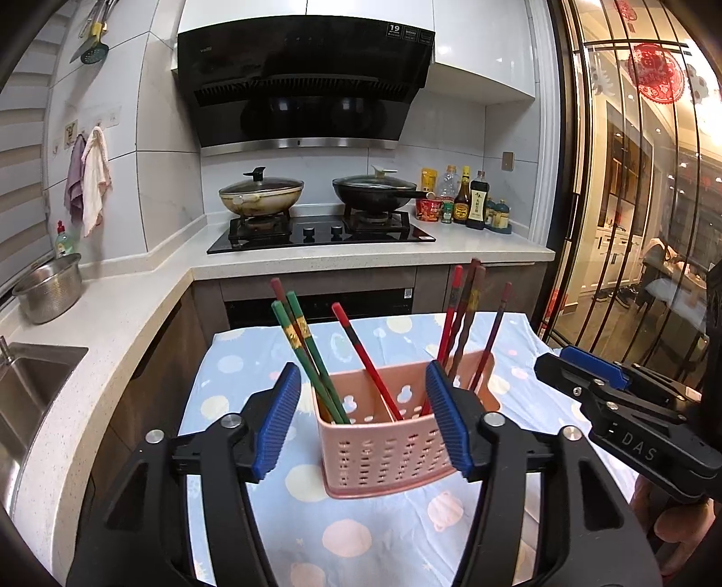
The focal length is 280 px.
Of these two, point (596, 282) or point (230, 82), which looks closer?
point (230, 82)

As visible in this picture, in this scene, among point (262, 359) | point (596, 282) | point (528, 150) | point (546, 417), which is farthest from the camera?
point (596, 282)

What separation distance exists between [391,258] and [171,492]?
0.786 meters

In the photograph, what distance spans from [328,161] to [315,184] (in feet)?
0.411

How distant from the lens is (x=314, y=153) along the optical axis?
113.9 centimetres

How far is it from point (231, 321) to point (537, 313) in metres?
1.255

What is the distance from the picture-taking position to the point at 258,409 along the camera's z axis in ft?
0.287

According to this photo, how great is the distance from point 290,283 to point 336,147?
0.743 metres

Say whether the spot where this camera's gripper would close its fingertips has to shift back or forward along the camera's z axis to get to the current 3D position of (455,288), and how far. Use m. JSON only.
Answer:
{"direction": "forward", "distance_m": 0.117}

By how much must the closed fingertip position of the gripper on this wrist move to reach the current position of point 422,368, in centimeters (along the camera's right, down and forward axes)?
(5.9, 3.8, 13.0)

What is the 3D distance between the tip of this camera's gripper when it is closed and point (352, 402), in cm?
14.4

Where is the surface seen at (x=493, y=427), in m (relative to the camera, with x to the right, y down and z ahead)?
(0.041, 0.042, 0.073)

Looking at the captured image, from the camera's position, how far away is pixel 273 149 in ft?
3.564

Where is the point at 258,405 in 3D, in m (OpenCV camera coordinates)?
(-0.037, 0.040, 0.089)

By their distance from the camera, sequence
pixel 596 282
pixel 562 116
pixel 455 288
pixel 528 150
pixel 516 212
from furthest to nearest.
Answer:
pixel 596 282 → pixel 516 212 → pixel 528 150 → pixel 562 116 → pixel 455 288

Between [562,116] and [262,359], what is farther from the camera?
[562,116]

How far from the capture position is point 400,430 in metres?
0.195

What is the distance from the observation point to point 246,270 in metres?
0.718

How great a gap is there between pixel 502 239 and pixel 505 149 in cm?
51.7

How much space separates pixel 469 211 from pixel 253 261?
95.3 cm

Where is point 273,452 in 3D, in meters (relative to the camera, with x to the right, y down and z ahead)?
(-0.030, 0.054, 0.079)

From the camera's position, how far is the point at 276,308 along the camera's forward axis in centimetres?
20.4

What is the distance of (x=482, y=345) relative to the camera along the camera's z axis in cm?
51.0

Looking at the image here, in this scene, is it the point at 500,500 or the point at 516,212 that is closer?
the point at 500,500

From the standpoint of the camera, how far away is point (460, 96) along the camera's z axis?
109.7 centimetres

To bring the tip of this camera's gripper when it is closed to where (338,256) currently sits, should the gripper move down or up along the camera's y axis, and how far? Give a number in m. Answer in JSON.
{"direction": "up", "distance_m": 0.138}

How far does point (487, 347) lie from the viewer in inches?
10.66
